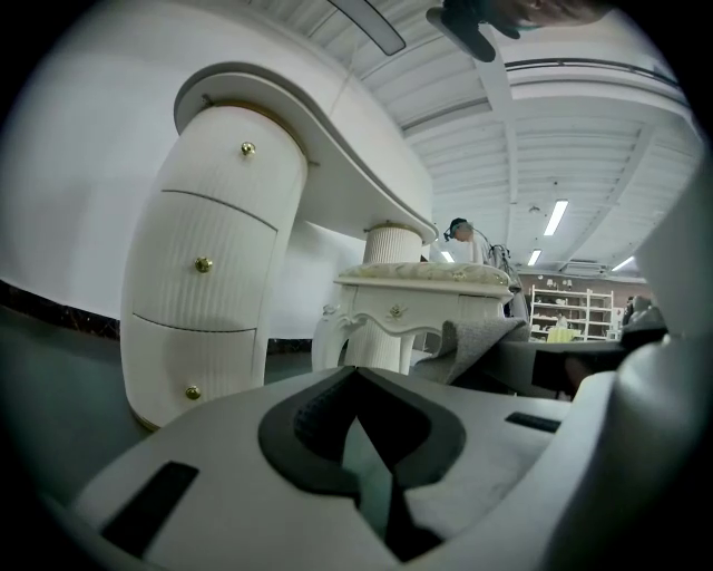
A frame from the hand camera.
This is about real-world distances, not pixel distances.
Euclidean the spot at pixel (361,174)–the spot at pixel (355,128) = 1164 millimetres
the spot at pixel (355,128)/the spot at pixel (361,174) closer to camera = The spot at pixel (361,174)
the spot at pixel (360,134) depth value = 1149 millimetres
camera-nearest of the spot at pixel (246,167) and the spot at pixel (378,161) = The spot at pixel (246,167)
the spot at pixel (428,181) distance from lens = 2290 millimetres
